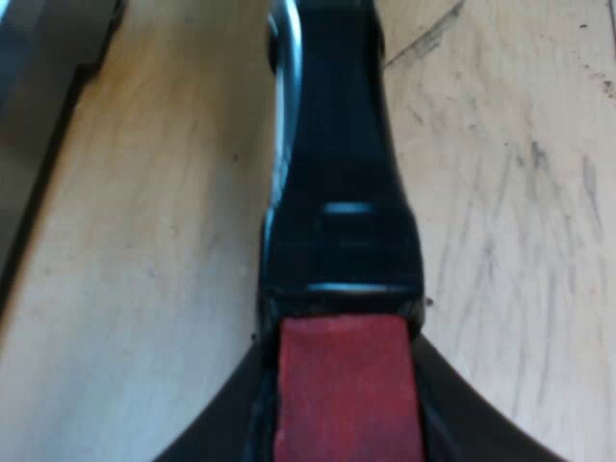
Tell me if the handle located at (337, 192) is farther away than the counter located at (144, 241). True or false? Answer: False.
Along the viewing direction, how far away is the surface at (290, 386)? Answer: ~8.5 cm.
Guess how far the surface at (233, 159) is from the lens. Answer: ~25.6 cm.
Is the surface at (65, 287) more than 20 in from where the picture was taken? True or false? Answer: False.
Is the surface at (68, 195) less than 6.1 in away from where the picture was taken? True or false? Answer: False.
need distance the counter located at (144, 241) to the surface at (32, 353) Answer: ~5.8 cm.
